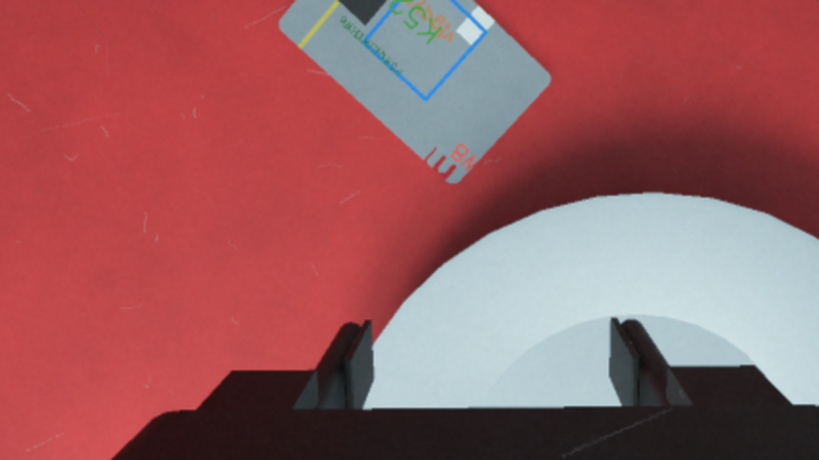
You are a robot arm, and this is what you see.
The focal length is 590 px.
the card offset from gripper (L/R) (cm; use signs: + is left): 2.7
the card distance from lens (cm): 21.0
the surface at (27, 202) left/right of gripper: left
the surface at (27, 202) distance along gripper axis (cm): 7.2
